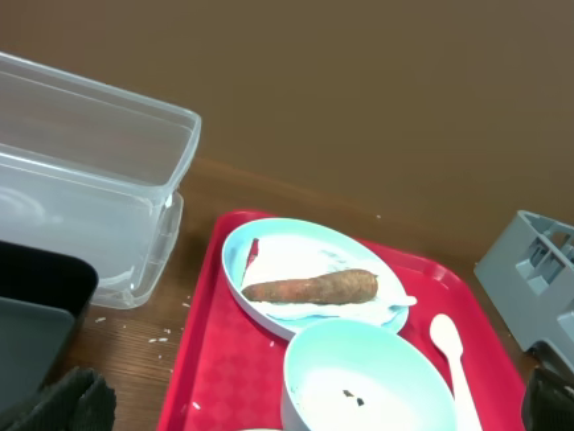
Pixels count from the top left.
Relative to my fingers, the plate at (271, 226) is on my left.
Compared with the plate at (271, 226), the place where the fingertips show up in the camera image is lower.
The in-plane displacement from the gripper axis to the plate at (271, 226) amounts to 50 mm left and 118 mm down.
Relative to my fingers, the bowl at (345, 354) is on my right.
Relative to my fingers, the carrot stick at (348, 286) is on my right.
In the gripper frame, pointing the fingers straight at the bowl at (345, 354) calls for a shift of 21 mm right and 150 mm down.
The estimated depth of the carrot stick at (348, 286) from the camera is 388 mm.
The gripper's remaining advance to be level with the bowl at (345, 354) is 183 mm.
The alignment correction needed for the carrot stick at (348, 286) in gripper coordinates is 27 mm right and 136 mm down.
